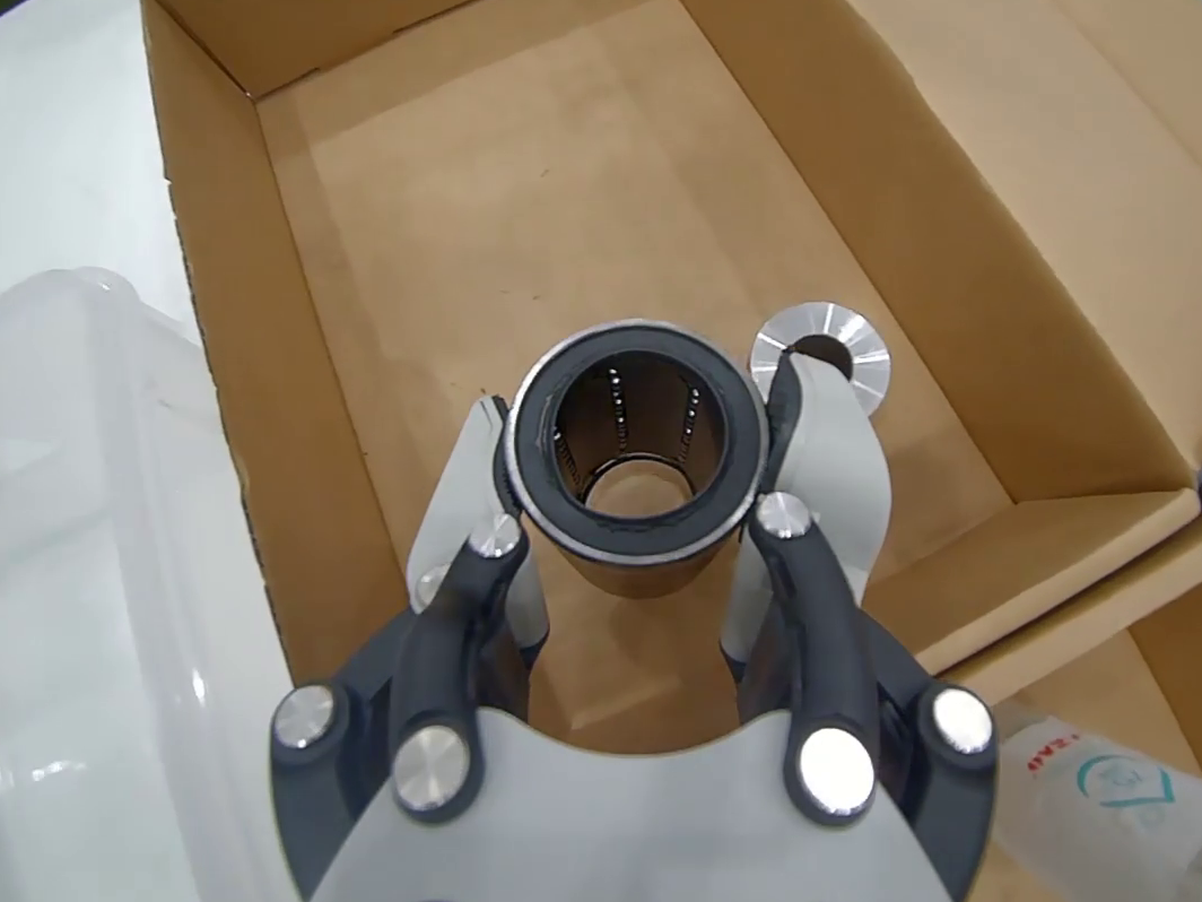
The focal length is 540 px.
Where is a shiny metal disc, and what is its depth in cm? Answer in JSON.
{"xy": [858, 354], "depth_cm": 14.8}
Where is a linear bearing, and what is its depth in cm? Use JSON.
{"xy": [637, 534], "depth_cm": 10.0}
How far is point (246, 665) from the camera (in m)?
0.19
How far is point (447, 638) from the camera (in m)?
0.07
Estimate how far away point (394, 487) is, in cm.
19.5
